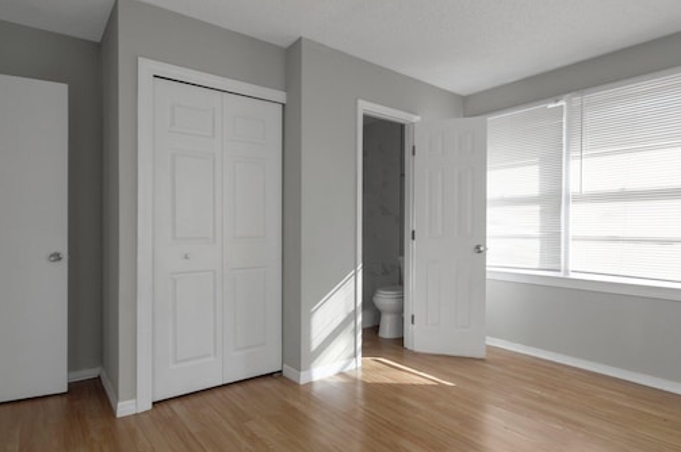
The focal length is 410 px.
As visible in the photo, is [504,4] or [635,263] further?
[635,263]

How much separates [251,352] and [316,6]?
2.40 metres

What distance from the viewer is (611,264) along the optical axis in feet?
10.8

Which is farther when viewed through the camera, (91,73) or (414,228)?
(414,228)

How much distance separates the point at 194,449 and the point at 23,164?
2.09 m

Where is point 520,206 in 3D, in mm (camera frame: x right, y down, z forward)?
(1701, -180, 3913)

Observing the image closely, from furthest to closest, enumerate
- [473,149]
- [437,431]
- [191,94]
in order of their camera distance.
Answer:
[473,149]
[191,94]
[437,431]

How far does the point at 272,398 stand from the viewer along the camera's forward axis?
272cm

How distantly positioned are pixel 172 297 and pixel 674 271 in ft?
11.6

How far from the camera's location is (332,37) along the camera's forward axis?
3067 millimetres

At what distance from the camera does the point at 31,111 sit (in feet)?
8.83

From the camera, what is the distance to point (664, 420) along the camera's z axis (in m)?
2.43

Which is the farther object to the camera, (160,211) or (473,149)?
(473,149)

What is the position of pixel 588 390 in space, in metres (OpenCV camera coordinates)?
(1.76, 1.17, 2.88)

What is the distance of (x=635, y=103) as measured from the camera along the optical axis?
10.5 feet

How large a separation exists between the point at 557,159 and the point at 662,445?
2320 millimetres

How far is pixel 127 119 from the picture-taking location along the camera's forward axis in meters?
2.53

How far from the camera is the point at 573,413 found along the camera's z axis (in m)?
2.52

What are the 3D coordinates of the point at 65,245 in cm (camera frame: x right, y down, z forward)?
(-184, 14, 277)

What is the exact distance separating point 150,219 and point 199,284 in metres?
0.54

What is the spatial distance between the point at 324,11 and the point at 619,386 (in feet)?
10.9

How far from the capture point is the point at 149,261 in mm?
2563

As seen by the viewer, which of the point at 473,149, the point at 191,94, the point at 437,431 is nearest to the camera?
the point at 437,431
